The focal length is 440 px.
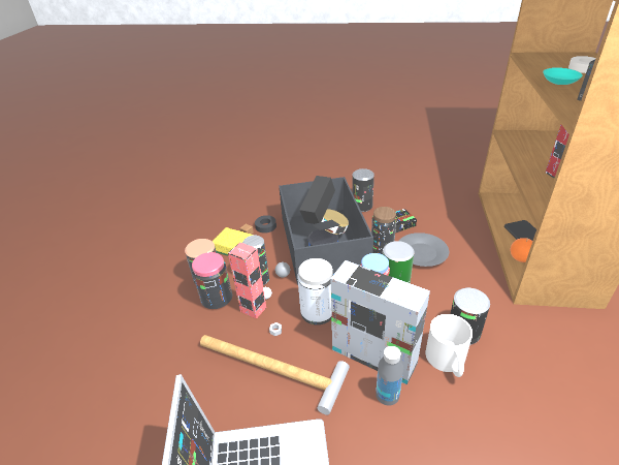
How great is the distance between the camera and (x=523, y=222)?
4.130ft

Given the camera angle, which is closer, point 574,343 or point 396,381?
point 396,381

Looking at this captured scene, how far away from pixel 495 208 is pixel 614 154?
55.4cm

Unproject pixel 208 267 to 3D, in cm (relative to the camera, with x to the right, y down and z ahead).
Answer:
(-23.3, 8.0, 101.8)

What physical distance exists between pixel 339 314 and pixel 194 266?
370 millimetres

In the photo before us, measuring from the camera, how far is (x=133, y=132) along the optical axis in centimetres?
191.9

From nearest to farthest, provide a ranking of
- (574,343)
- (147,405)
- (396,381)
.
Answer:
(396,381) < (147,405) < (574,343)

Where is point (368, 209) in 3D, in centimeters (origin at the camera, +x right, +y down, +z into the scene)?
(18.7, -7.3, 137.0)

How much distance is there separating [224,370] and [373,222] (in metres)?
0.50

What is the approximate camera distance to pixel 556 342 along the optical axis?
95.3cm

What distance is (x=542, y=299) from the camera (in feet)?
3.36

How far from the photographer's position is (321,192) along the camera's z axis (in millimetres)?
1197

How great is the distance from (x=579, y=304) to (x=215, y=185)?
1.15 metres

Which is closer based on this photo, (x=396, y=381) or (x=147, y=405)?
(x=396, y=381)

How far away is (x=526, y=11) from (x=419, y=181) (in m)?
0.58

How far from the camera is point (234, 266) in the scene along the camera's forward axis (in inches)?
38.14

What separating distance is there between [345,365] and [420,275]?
35.7 cm

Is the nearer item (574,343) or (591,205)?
(591,205)

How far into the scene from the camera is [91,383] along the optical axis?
3.064 ft

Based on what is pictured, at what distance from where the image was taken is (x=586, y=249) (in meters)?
0.92

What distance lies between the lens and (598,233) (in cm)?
89.2

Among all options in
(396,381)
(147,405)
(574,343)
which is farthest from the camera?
(574,343)

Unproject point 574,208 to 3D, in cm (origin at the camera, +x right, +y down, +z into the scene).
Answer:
(52.9, -4.8, 86.4)
